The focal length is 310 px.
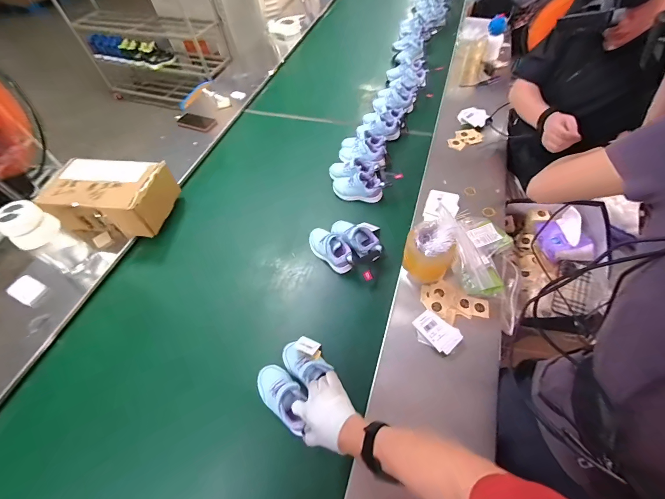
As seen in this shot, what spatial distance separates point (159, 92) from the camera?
233.0cm

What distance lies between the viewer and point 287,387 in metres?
0.60

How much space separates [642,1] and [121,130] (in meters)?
2.86

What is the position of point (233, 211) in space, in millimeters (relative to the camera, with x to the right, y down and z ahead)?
(-374, -144, 1149)

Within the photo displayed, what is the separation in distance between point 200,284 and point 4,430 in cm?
51.9

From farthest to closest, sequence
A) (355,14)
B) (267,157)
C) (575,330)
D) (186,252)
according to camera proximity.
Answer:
(355,14)
(267,157)
(186,252)
(575,330)

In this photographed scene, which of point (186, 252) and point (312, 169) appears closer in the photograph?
point (186, 252)

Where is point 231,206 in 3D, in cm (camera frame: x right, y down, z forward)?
(-37.9, -16.3, 114.7)

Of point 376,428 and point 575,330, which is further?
point 575,330

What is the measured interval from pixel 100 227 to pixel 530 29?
5.763ft

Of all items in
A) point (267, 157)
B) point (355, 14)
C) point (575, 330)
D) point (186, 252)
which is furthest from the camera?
point (355, 14)

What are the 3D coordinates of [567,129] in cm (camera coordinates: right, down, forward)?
(55.8, -28.4, 72.4)

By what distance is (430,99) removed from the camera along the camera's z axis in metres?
1.14

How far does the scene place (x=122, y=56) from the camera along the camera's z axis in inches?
79.13

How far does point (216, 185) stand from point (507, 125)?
104.3cm

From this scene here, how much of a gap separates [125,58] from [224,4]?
811 millimetres

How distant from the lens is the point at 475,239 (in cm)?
73.9

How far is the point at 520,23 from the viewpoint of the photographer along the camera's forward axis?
4.880ft

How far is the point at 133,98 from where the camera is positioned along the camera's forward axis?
7.571ft

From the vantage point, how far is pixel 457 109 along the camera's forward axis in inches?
49.81

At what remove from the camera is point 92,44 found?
2030mm

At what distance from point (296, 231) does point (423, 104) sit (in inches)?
27.05

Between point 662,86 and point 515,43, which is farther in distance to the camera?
point 515,43
